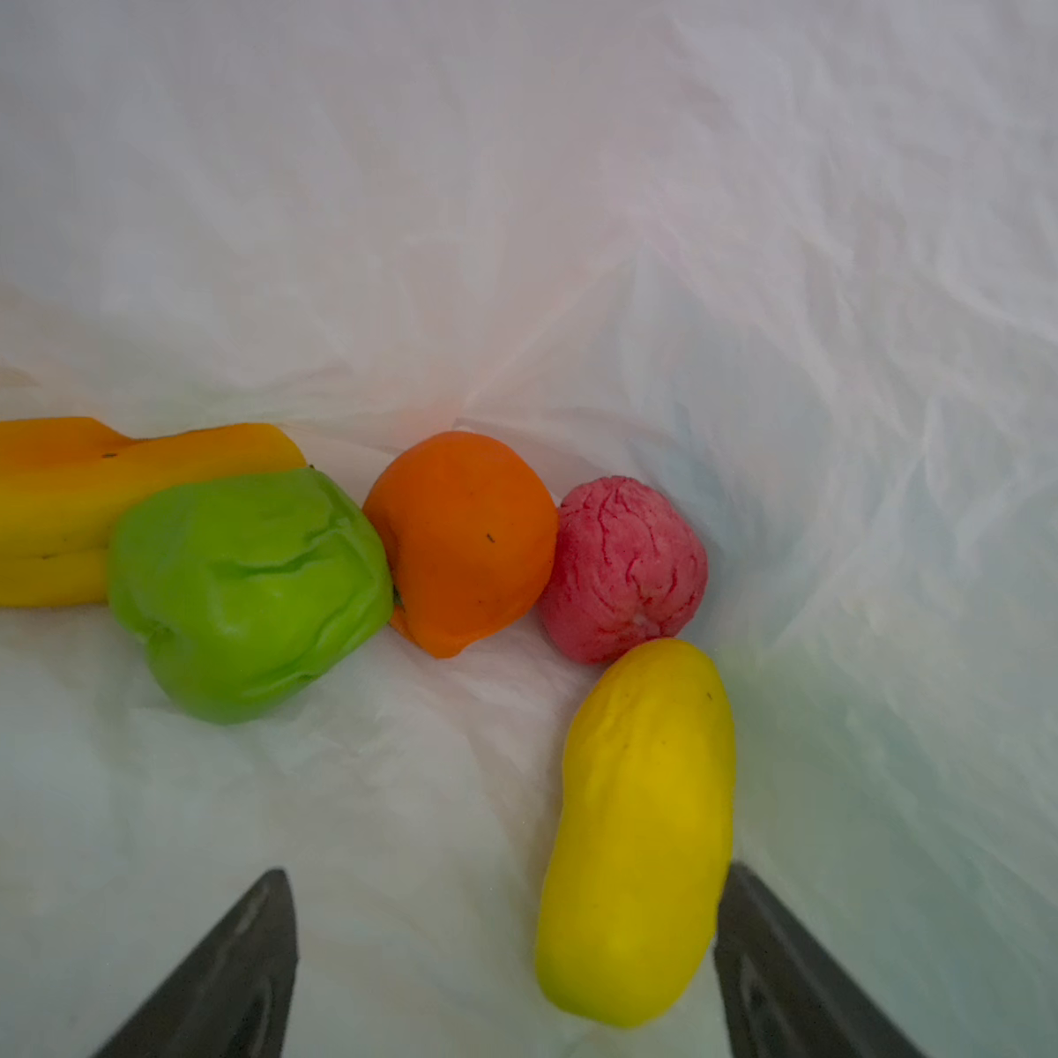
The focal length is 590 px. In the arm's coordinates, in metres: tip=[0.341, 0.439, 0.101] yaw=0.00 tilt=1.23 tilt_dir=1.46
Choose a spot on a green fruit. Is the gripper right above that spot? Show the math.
Green fruit: pixel (249, 563)
Spot straight below the gripper: (401, 1000)
Gap right in the image ≈ -0.060 m
Gap up in the image ≈ 0.082 m
Image right, in the arm's axes = (cos(yaw), sin(yaw)) = (cos(0.00), sin(0.00)) = (1.000, 0.000)
Image up, in the arm's axes = (-sin(yaw), cos(yaw)) = (0.000, 1.000)
Move = gap right × image right + gap up × image up = -0.060 × (1.000, 0.000) + 0.082 × (0.000, 1.000) = (-0.060, 0.082) m
Target = tip + move = (0.341, 0.439) + (-0.060, 0.082) = (0.281, 0.521) m
Length of the move = √((-0.060)² + 0.082²) = 0.102 m
Lined up (within 0.02 m)? 0.102 ≥ 0.02, so no
